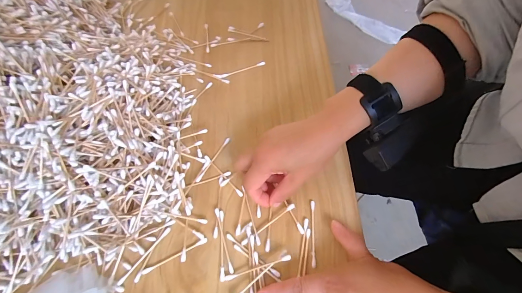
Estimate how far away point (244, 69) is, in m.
0.42
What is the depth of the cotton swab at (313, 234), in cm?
30.3
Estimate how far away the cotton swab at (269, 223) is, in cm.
30.6
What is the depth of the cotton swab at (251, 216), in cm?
31.3
